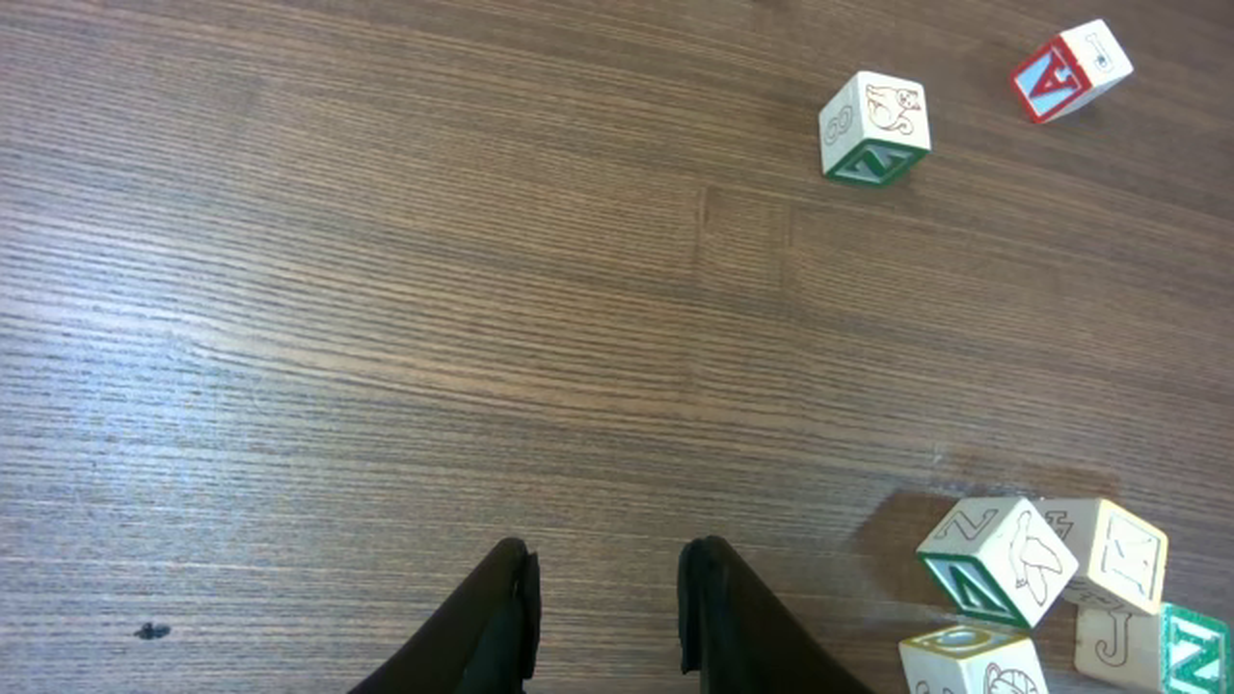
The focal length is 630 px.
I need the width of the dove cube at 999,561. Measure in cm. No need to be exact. about 4 centimetres
